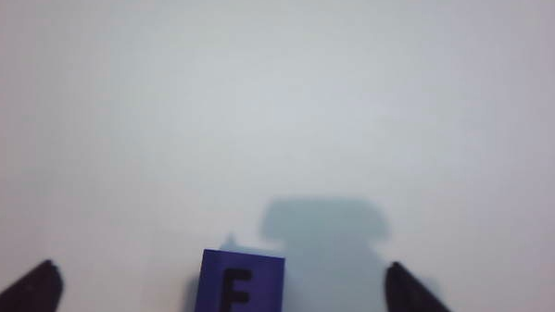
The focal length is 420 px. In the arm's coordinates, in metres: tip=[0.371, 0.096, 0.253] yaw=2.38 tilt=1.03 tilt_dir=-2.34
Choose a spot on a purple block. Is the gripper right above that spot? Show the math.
Purple block: pixel (239, 296)
Going straight down, the gripper lands at: (248, 311)
Offset right in the image ~ -0.006 m
Offset up in the image ~ 0.008 m
Image right, in the arm's axes = (cos(yaw), sin(yaw)) = (cos(2.38), sin(2.38)) = (-0.724, 0.690)
Image up, in the arm's axes = (-sin(yaw), cos(yaw)) = (-0.690, -0.724)
Move = offset right * image right + offset up * image up = -0.006 * (-0.724, 0.690) + 0.008 * (-0.690, -0.724) = (-0.001, -0.010) m
New position = tip + move = (0.371, 0.096) + (-0.001, -0.010) = (0.370, 0.086) m
Length of the move = sqrt((-0.001)**2 + (-0.010)**2) = 0.010 m
Lined up (within 0.02 m)? 0.010 < 0.02, so yes
